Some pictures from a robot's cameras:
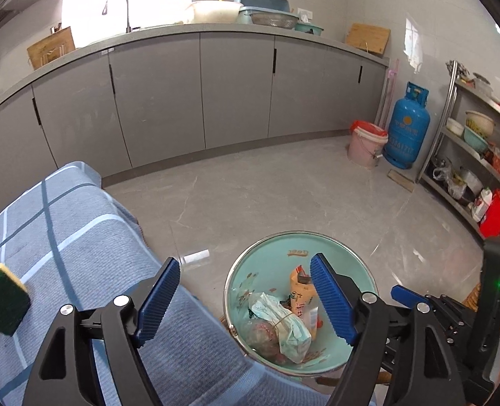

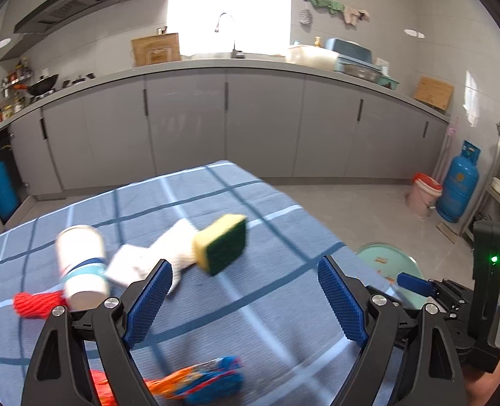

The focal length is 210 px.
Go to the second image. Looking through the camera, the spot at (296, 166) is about 1.28 metres away.
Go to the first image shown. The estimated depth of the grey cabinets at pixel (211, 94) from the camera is 0.93 metres.
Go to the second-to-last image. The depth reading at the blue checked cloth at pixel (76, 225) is 0.17 metres.
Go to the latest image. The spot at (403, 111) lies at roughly 1.11 metres from the camera.
